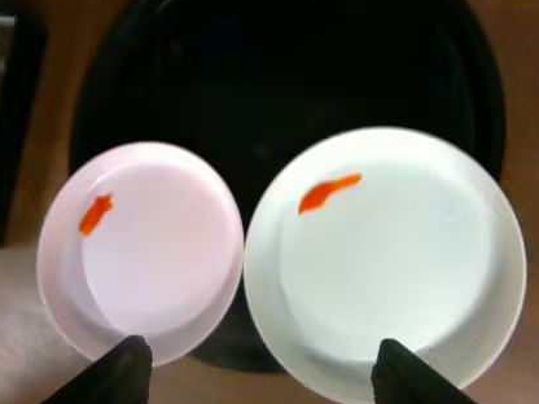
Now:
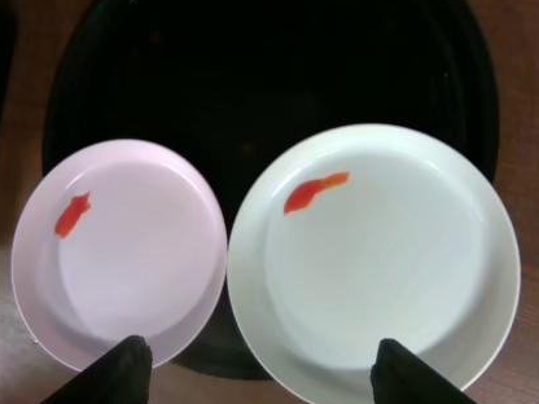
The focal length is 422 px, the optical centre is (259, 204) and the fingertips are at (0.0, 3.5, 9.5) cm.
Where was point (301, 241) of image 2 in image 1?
[314, 241]
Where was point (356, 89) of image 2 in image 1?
[368, 94]
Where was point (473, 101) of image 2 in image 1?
[481, 105]
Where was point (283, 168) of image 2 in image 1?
[298, 170]
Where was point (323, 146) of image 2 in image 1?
[336, 149]
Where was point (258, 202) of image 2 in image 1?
[273, 203]
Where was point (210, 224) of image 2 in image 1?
[226, 225]
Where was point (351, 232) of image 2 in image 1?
[363, 232]
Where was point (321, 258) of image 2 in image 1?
[334, 257]
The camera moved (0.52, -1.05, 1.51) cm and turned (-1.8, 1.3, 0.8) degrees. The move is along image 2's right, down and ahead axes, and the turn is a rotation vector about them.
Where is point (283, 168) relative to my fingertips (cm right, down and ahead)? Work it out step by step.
Same point in image 1: (298, 170)
Lens distortion: small
With the camera's turn undone = (298, 170) rotated by (1.8, -1.3, -0.8) degrees = (288, 156)
Parallax in y = 156 - 168 = -12 px
Pixels from centre = 156 - 204 = -48 px
Depth = (focal length × move down - pixels from centre × move ahead) / parallax = (422 × (-1.05) - (-48) × 1.51) / (-12) = (-443.1 - (-72.48)) / (-12) = -370.62 / (-12) = 30.9 cm
Right of the camera = (x - centre x) × depth / focal length = (283 - 259) × 30.9 / 422 = 1.8 cm
Down from the camera = (y - centre y) × depth / focal length = (168 - 204) × 30.9 / 422 = -2.6 cm
From the fingertips = (right, down, depth) - fingertips = (1.8, -2.6, 30.9) - (0.0, 3.5, 9.5) = (1.8, -6.1, 21.4) cm
Would closing now pinch that exact spot? no
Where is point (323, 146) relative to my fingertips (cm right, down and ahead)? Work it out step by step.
Same point in image 1: (336, 149)
Lens distortion: small, but the point shifts too little to triangulate reliably
Depth by eye ≈ 30.7 cm
Right of the camera = (x - centre x) × depth / focal length = (323 - 259) × 30.7 / 422 = 4.7 cm
Down from the camera = (y - centre y) × depth / focal length = (146 - 204) × 30.7 / 422 = -4.2 cm
From the fingertips = (right, down, depth) - fingertips = (4.7, -4.2, 30.7) - (0.0, 3.5, 9.5) = (4.7, -7.7, 21.2) cm
Would closing now pinch that exact spot? no
